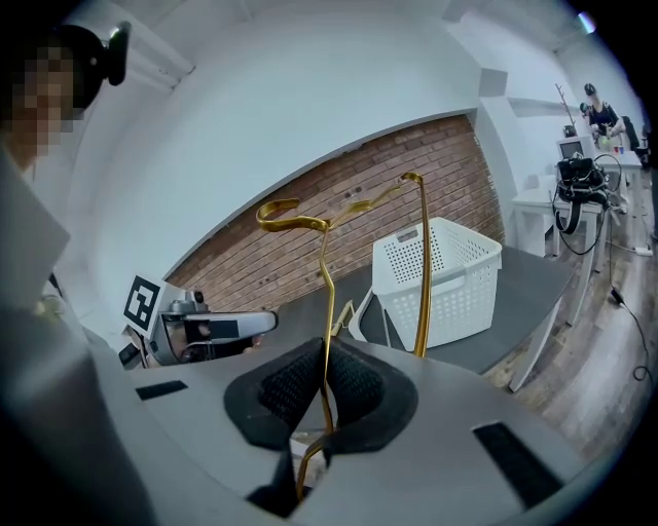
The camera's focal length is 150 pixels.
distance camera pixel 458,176 The camera is 31.0in from pixel 458,176.
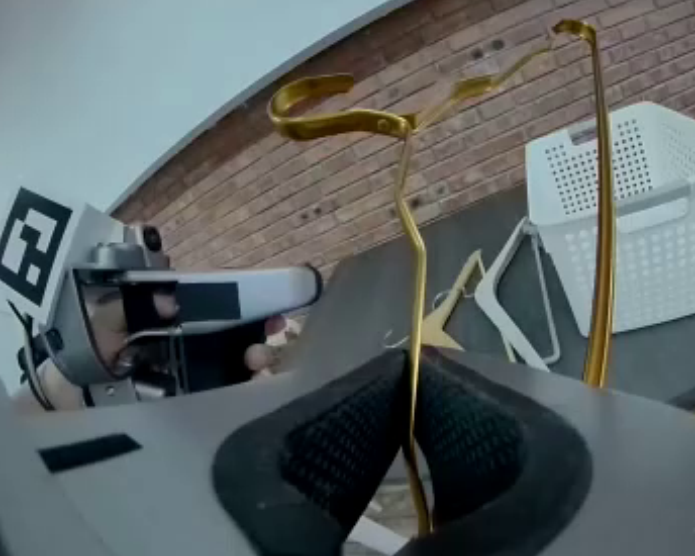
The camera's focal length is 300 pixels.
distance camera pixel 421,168 The camera is 36.5in from pixel 421,168.
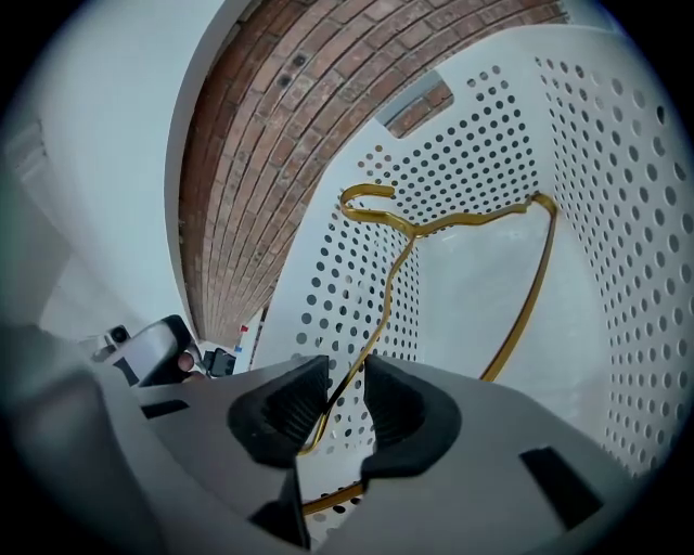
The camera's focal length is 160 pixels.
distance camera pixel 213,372 The camera is 77.9in from pixel 213,372.
